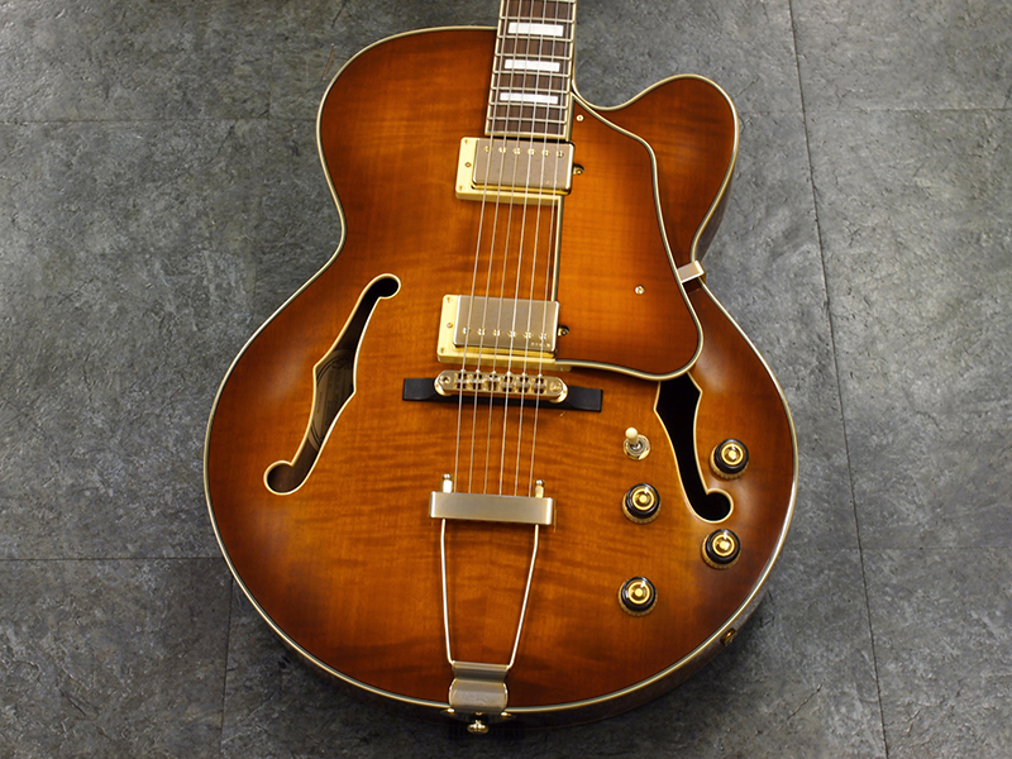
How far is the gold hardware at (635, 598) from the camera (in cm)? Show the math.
Endpoints: (637, 576), (637, 615)
Actual size ≈ 2.5 cm
Size in the image = 615 − 576 = 39 px
Focal length ≈ 2390 px
Distance from the camera = focal length × actual size / size in the image = 2390 × 2.5 / 39 = 153.2 cm
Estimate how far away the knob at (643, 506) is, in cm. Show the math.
Endpoints: (641, 483), (641, 523)
Actual size ≈ 2.7 cm
Size in the image = 523 − 483 = 40 px
Distance from the camera = focal length × actual size / size in the image = 2390 × 2.7 / 40 = 161.3 cm
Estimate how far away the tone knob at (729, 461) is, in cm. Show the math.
Endpoints: (729, 438), (729, 479)
Actual size ≈ 2.7 cm
Size in the image = 479 − 438 = 41 px
Distance from the camera = focal length × actual size / size in the image = 2390 × 2.7 / 41 = 157.4 cm
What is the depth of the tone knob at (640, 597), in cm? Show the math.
Endpoints: (637, 576), (637, 614)
Actual size ≈ 2.5 cm
Size in the image = 614 − 576 = 38 px
Distance from the camera = focal length × actual size / size in the image = 2390 × 2.5 / 38 = 157.2 cm
